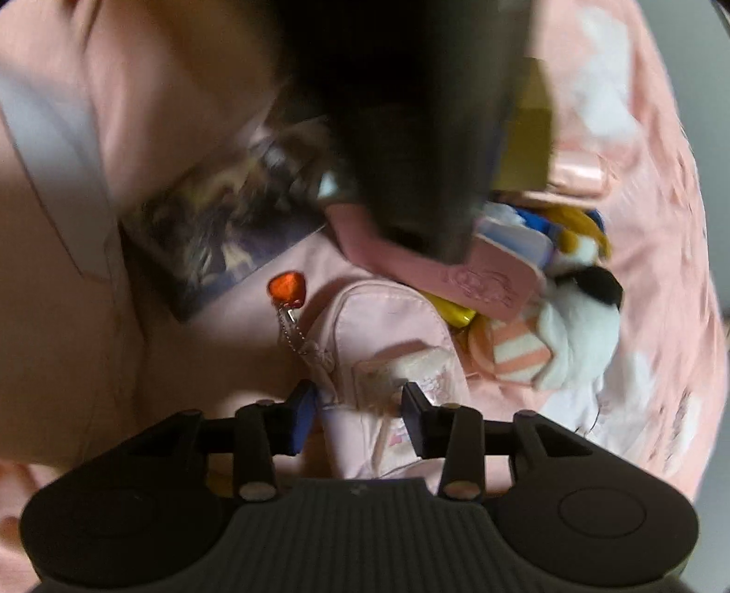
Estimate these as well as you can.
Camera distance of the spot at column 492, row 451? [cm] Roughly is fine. Approximately 9cm
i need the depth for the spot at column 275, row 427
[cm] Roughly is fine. Approximately 10cm
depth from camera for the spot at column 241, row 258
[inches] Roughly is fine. Approximately 7in
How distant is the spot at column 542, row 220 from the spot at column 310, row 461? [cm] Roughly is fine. Approximately 20cm
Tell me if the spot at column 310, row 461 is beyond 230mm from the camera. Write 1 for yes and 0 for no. 0
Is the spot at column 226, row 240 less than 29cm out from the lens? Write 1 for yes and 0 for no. 1
